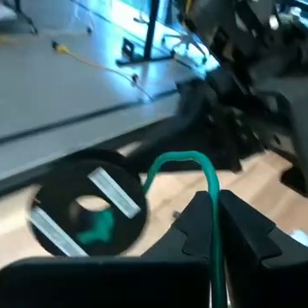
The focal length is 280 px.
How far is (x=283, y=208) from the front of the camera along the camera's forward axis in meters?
0.482

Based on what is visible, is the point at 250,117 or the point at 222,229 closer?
the point at 222,229

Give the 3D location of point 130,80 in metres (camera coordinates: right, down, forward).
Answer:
(-0.210, -0.679, 2.617)

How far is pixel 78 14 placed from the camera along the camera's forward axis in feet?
12.465

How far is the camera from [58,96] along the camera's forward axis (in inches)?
85.94

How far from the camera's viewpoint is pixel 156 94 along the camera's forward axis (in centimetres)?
249.8

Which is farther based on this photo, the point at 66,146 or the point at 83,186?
the point at 66,146

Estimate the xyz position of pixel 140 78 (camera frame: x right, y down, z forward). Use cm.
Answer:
(-12.0, -73.0, 270.9)

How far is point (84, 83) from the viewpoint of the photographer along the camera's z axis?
2.415 meters

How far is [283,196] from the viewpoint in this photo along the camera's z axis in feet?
1.664

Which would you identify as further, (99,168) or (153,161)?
(153,161)

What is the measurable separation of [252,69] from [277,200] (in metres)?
0.396

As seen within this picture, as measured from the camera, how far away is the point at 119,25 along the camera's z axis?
3834 mm

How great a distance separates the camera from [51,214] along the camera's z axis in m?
0.157

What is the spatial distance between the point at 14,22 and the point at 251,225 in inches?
134.83

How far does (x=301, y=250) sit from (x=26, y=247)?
364 millimetres

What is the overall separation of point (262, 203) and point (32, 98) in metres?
1.994
